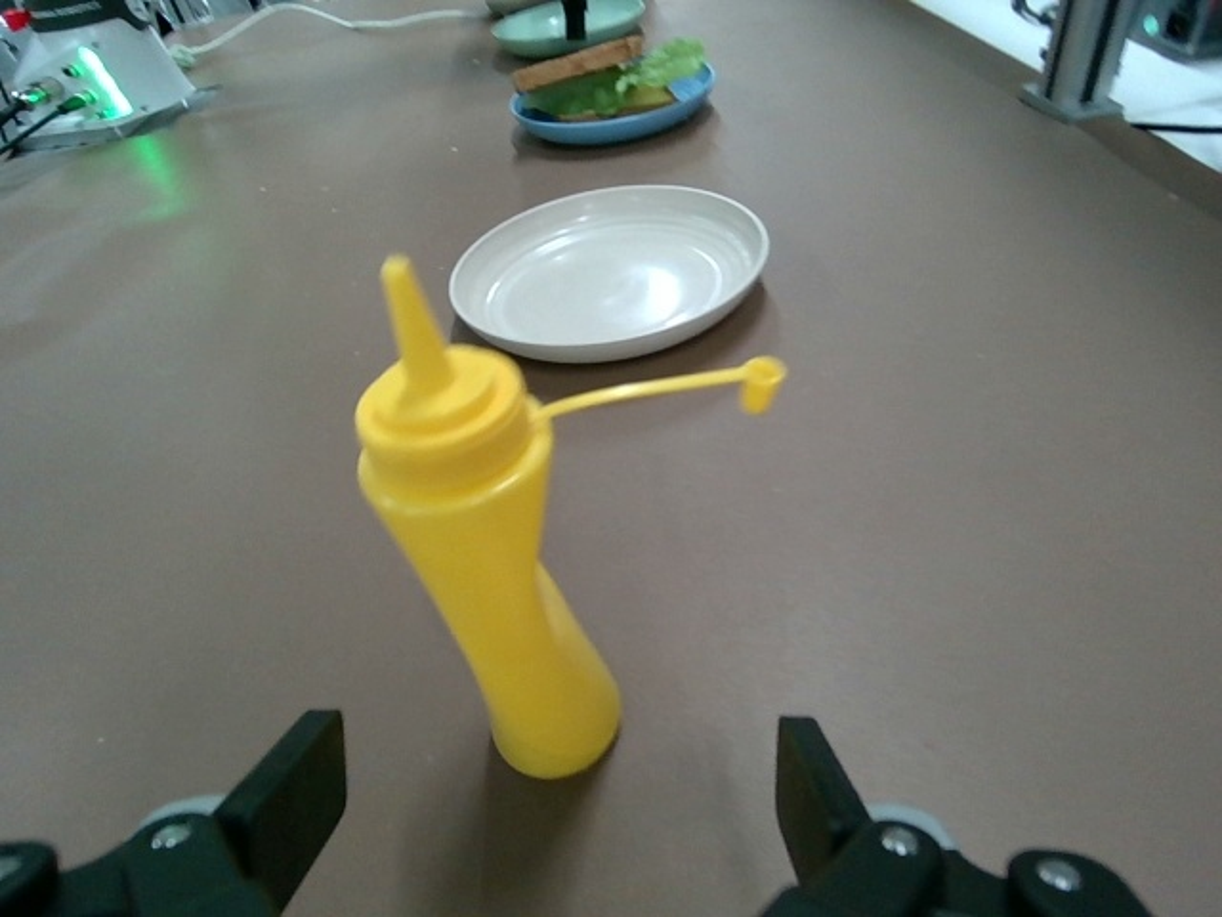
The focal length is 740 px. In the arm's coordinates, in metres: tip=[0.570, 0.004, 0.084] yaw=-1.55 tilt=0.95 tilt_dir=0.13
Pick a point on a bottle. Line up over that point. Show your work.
Bottle: at (455, 438)
Going straight down, the gripper lands at: (626, 871)
Error right in the image ≈ -0.013 m
Error up in the image ≈ 0.037 m
Image right, in the arm's axes = (cos(yaw), sin(yaw)) = (cos(-1.55), sin(-1.55)) = (0.021, -1.000)
Image up, in the arm's axes = (-sin(yaw), cos(yaw)) = (1.000, 0.021)
Move = error right × image right + error up × image up = -0.013 × (0.021, -1.000) + 0.037 × (1.000, 0.021) = (0.037, 0.014) m
Target = tip + move = (0.570, 0.004) + (0.037, 0.014) = (0.607, 0.018) m
Length of the move = √(0.037² + 0.014²) = 0.040 m
Already lined up (within 0.02 m)? 0.040 ≥ 0.02, so no
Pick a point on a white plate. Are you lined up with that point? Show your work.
White plate: at (613, 272)
Going straight down, the gripper lands at: (626, 871)
Error right in the image ≈ 0.002 m
Error up in the image ≈ 0.360 m
Image right, in the arm's axes = (cos(yaw), sin(yaw)) = (cos(-1.55), sin(-1.55)) = (0.021, -1.000)
Image up, in the arm's axes = (-sin(yaw), cos(yaw)) = (1.000, 0.021)
Move = error right × image right + error up × image up = 0.002 × (0.021, -1.000) + 0.360 × (1.000, 0.021) = (0.360, 0.006) m
Target = tip + move = (0.570, 0.004) + (0.360, 0.006) = (0.930, 0.010) m
Length of the move = √(0.360² + 0.006²) = 0.360 m
Lined up (within 0.02 m)? 0.360 ≥ 0.02, so no
